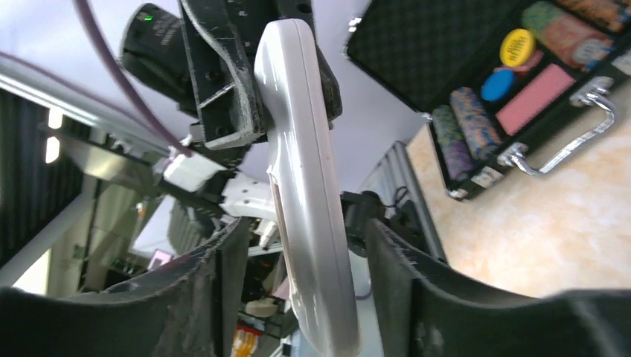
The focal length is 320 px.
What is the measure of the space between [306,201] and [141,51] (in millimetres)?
203

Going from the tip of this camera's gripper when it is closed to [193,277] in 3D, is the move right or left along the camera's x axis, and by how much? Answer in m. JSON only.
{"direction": "left", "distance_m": 0.027}

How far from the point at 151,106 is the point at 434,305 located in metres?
0.810

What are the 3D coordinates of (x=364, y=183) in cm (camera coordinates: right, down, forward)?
(12.6, 0.7, 83.8)

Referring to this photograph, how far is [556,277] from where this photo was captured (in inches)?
12.25

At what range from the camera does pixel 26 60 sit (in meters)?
0.704

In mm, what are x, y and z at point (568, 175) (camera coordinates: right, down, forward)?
(272, -5, 342)

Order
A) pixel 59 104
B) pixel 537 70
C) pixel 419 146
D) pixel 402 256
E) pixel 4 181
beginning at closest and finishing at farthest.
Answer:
1. pixel 402 256
2. pixel 537 70
3. pixel 419 146
4. pixel 59 104
5. pixel 4 181

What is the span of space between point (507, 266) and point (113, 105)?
2.769 feet

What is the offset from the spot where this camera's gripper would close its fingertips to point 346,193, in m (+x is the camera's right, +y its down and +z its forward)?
(0.052, -0.001, 0.357)

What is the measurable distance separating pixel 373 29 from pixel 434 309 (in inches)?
23.83

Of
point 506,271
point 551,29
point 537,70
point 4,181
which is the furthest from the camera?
point 4,181

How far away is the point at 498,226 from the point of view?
399 mm

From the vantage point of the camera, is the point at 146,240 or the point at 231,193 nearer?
the point at 231,193

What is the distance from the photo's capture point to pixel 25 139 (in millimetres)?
3019

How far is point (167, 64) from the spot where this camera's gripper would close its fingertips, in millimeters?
178

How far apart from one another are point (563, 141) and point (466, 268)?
0.189m

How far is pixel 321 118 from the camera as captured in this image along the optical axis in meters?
0.113

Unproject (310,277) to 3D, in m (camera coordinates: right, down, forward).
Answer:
(-0.002, 0.035, 0.118)

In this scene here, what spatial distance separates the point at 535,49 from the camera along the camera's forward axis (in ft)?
1.413

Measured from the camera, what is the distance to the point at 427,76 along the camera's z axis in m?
0.583

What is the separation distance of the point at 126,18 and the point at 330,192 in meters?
0.730

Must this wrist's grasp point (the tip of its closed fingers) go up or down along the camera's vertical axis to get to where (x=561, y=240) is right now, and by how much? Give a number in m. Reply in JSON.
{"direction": "down", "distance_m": 0.040}

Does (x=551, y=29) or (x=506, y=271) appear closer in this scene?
(x=506, y=271)

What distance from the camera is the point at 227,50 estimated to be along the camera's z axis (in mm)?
137

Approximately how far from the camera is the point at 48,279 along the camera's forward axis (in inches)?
164.99

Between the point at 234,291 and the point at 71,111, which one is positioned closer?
the point at 234,291
